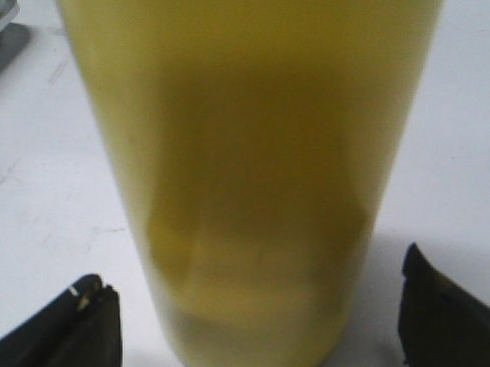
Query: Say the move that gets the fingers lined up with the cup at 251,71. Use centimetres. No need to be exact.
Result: 0 to the left / 6 up
